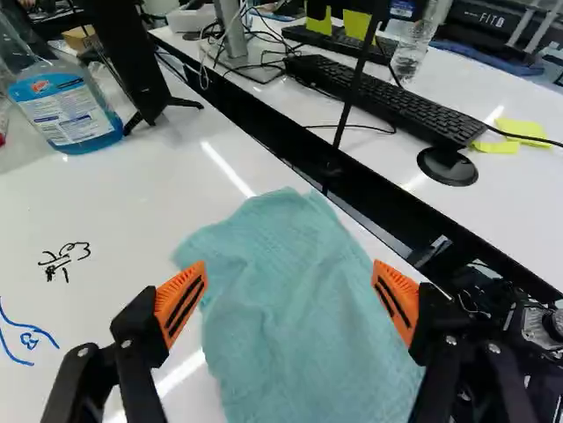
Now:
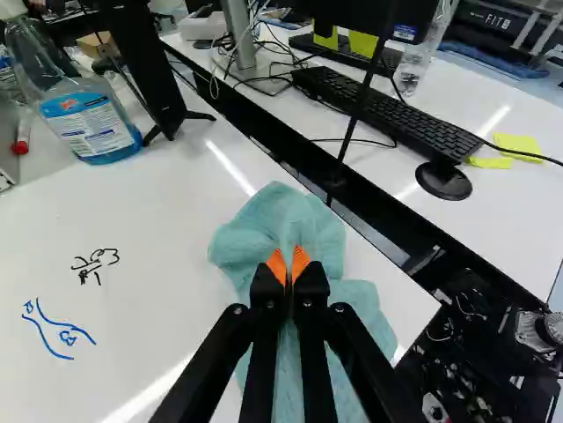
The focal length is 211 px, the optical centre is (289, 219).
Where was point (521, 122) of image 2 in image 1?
[524, 109]
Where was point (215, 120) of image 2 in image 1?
[202, 108]
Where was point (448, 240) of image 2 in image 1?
[455, 228]
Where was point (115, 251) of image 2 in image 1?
[87, 245]
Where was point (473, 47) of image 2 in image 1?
[468, 46]
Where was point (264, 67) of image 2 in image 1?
[255, 56]
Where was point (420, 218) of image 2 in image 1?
[424, 205]
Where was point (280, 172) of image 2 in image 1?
[271, 159]
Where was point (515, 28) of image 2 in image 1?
[510, 26]
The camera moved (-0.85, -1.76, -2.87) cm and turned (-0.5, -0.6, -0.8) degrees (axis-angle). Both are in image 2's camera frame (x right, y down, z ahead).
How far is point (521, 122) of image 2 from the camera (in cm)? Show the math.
Match in image 1: (524, 109)
Lens distortion: too large to triangulate
Estimated depth ≈ 45.8 cm
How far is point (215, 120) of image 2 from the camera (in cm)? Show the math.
Match in image 1: (202, 108)
Lens distortion: small
With the camera's turn undone = (202, 108) rotated by (0.5, 0.6, 0.8) degrees = (206, 105)
Disparity in y = 105 - 120 = -15 px
Pixels from centre = 105 - 219 = -114 px
Depth = (focal length × move down - pixels from centre × move ahead) / disparity = (211 × (-1.76) - (-114) × (-2.87)) / (-15) = (-371.36 - 327.18) / (-15) = -698.54 / (-15) = 46.6 cm
